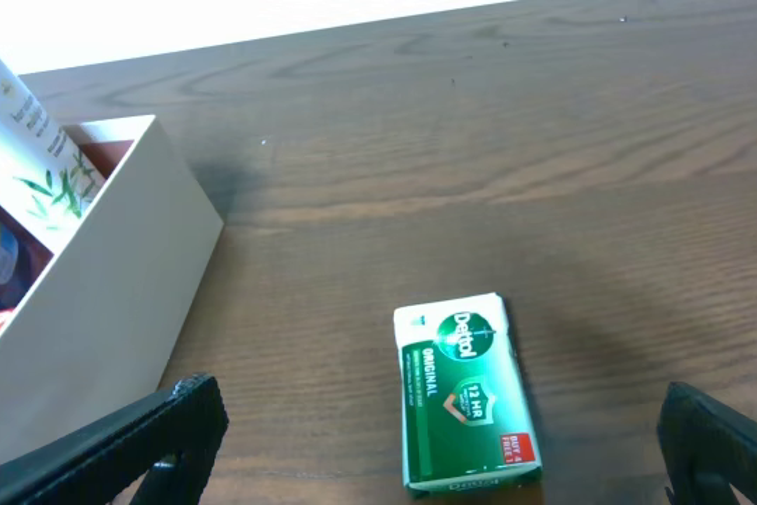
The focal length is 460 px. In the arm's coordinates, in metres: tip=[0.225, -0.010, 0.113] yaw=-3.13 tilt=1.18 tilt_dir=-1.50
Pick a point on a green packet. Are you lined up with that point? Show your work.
Green packet: pixel (468, 434)
Where the gripper would land if lowered straight down: below the picture
Gap right in the picture ≈ -0.001 m
Gap up in the picture ≈ 0.033 m
Picture right, in the arm's axes = (cos(yaw), sin(yaw)) = (cos(-3.13), sin(-3.13)) = (-1.000, -0.012)
Picture up, in the arm's axes = (-sin(yaw), cos(yaw)) = (0.012, -1.000)
Move = gap right × picture right + gap up × picture up = -0.001 × (-1.000, -0.012) + 0.033 × (0.012, -1.000) = (0.001, -0.033) m
Goal = tip + move = (0.225, -0.010) + (0.001, -0.033) = (0.226, -0.043) m
Distance to move = √(0.001² + (-0.033)²) = 0.033 m
Lined up (within 0.02 m)? 0.033 ≥ 0.02, so no
